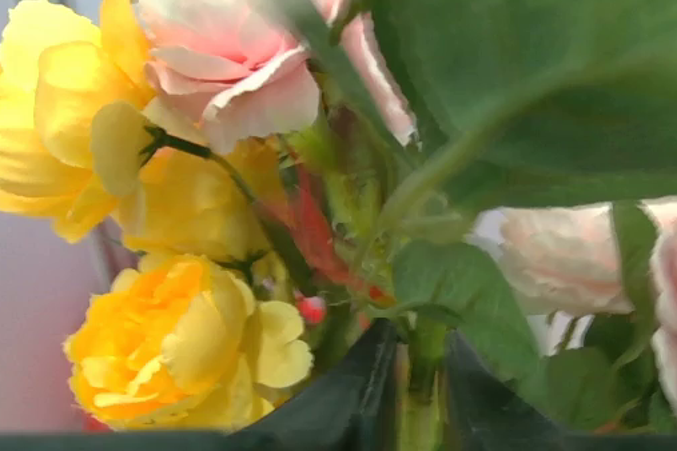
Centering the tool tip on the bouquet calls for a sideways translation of 2.6 centimeters to the left.
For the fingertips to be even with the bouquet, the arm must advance 4.2 centimeters.
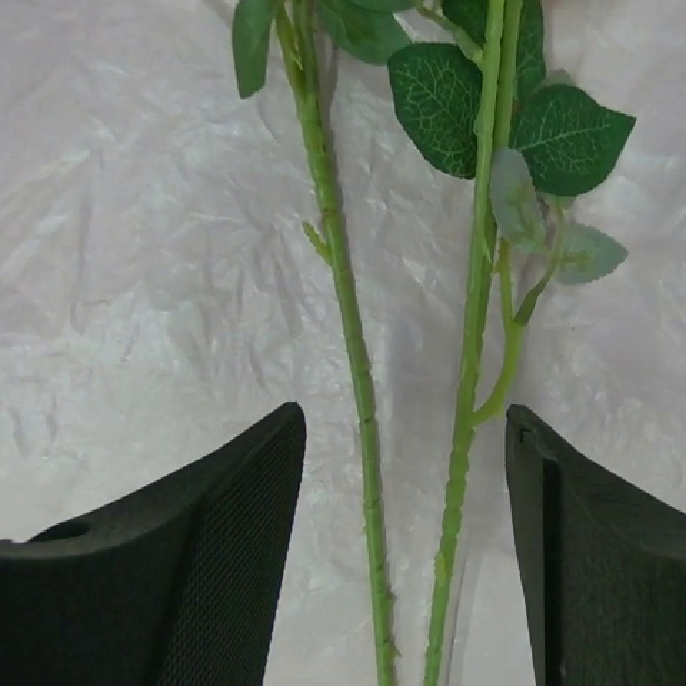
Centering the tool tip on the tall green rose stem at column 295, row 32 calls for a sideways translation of 3.5 centimeters to the left.
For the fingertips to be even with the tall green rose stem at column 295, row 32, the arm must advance 10.6 centimeters.
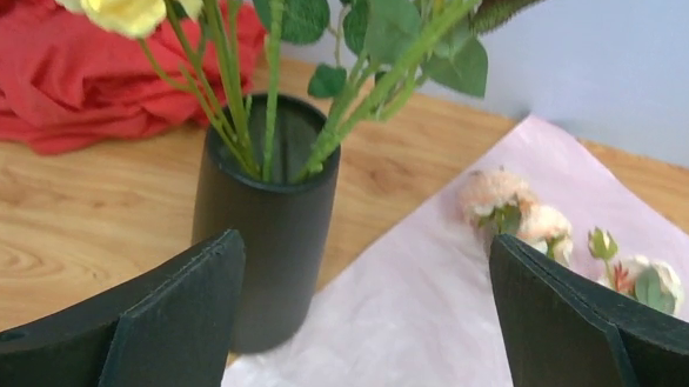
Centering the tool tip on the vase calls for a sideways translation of 4.6 centimeters to the left.
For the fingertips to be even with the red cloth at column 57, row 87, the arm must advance 24.5 centimeters.
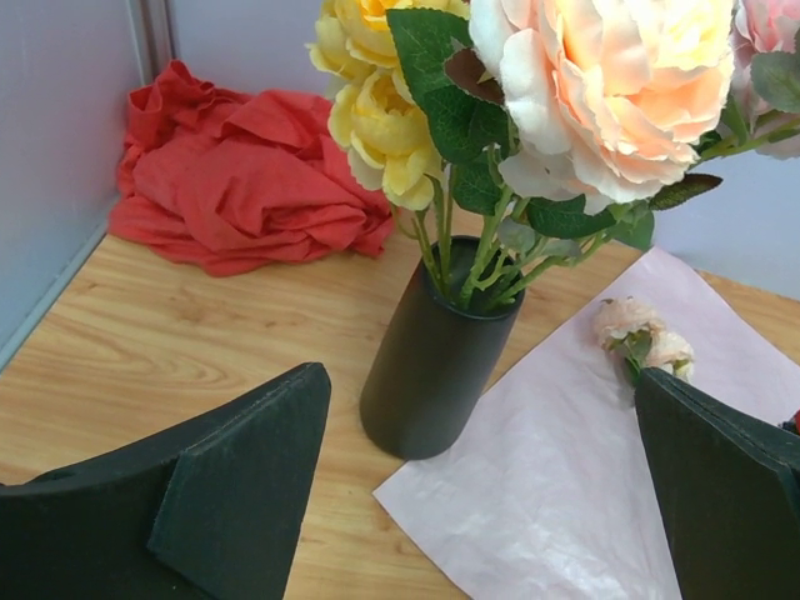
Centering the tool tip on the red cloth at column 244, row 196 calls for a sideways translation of 22.5 centimeters to the left.
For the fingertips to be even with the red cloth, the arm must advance 31.2 centimeters.
